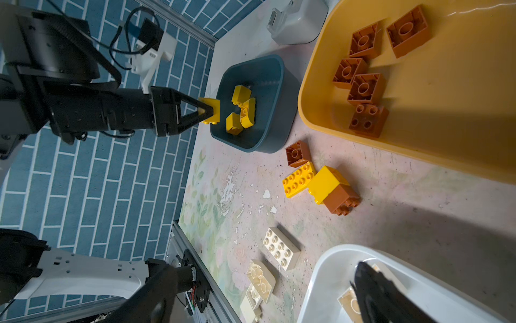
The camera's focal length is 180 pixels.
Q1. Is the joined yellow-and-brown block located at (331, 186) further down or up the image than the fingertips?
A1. up

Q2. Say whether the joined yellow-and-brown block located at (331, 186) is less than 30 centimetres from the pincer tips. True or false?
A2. true

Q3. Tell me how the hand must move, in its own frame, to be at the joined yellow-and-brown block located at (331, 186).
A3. 9.2 centimetres to the right, 3.7 centimetres down, 13.7 centimetres forward

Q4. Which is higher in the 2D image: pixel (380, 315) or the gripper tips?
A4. the gripper tips

